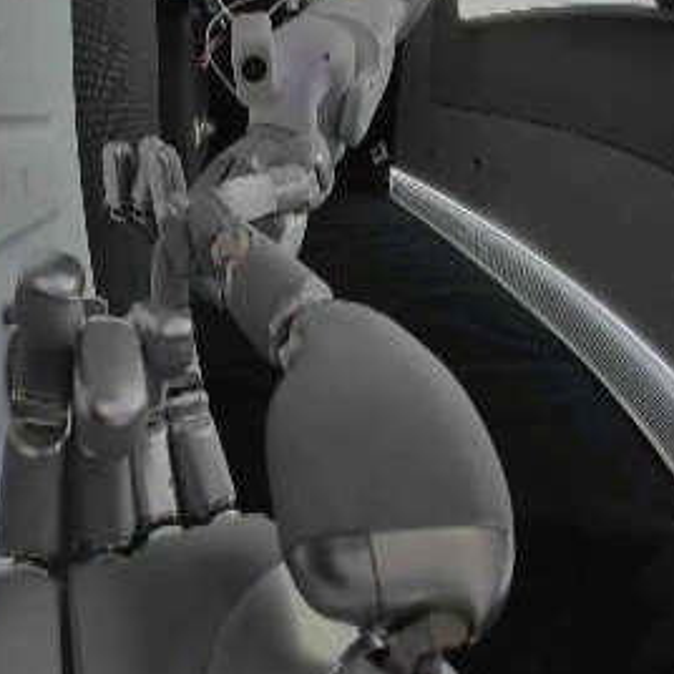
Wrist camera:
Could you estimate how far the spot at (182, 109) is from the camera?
1.25 metres

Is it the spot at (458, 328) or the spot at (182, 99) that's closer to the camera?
the spot at (182, 99)

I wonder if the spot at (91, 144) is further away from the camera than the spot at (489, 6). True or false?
false

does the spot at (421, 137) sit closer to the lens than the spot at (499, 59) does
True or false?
false

